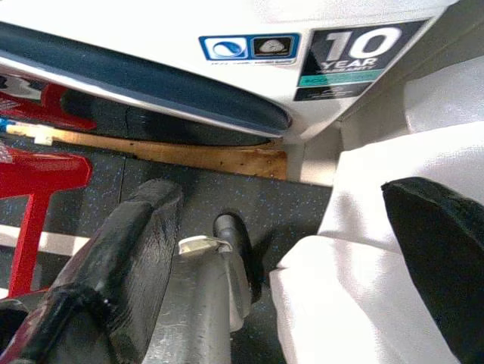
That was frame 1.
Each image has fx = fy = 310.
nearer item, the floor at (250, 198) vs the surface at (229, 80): the surface at (229, 80)
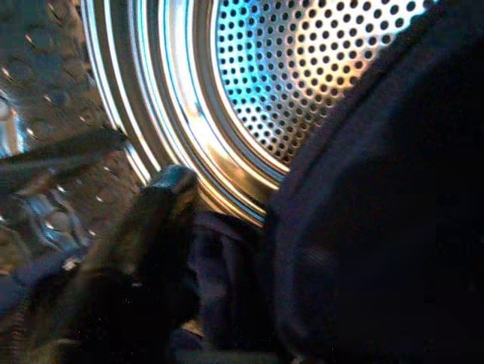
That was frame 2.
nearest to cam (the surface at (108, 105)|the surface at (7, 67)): the surface at (7, 67)
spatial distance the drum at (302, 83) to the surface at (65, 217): 13 inches
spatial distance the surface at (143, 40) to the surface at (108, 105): 4 inches
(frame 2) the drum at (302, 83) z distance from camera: 15 inches
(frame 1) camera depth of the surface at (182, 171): 26 inches
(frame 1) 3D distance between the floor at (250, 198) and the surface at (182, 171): 6 inches
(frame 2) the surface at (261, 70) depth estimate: 16 inches
